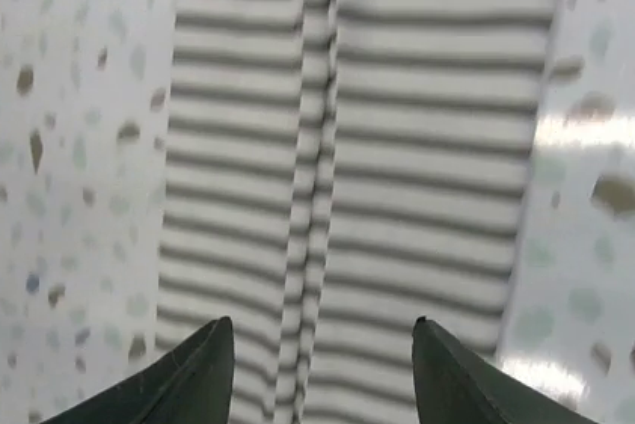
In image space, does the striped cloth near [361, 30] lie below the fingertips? no
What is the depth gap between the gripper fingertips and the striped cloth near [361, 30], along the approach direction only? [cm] approx. 19.1 cm
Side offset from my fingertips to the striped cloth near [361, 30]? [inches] right 0.7 in
